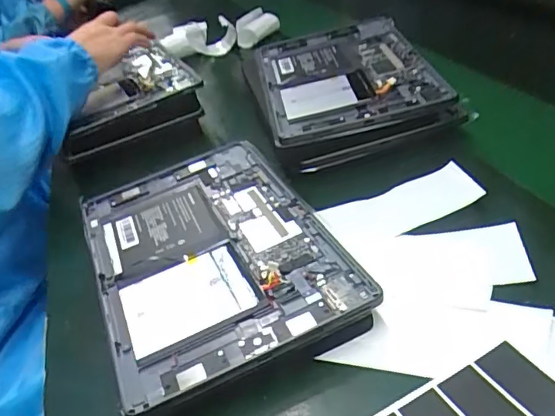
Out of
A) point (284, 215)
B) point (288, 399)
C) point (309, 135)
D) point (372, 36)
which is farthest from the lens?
point (372, 36)

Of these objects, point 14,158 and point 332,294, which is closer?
point 332,294

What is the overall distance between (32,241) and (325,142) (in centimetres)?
40.1

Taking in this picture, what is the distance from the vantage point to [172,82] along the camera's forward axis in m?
0.63

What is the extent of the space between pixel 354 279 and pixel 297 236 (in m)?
0.07

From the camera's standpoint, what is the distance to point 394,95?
1.633ft

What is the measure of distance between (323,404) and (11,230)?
0.49 m

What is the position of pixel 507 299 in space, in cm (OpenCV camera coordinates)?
(14.6, 5.8, 33.5)

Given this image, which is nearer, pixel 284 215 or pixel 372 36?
pixel 284 215

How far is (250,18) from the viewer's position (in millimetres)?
852

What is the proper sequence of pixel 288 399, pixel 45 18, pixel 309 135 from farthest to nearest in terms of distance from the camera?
pixel 45 18, pixel 309 135, pixel 288 399

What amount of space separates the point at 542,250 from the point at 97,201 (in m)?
0.38

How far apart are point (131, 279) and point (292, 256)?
0.12 meters

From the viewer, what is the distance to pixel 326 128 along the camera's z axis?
46.9 centimetres

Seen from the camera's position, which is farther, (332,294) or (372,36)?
(372,36)

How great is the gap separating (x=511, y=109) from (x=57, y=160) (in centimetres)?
47.6

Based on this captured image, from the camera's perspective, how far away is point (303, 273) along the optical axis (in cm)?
35.4

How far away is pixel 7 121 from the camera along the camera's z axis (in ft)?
1.73

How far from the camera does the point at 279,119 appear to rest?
522mm

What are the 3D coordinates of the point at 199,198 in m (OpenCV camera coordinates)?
(-0.069, -0.008, 0.462)

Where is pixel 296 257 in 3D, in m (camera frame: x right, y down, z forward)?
(0.013, 0.035, 0.371)

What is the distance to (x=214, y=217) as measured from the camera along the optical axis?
0.43m

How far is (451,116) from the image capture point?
0.48 meters
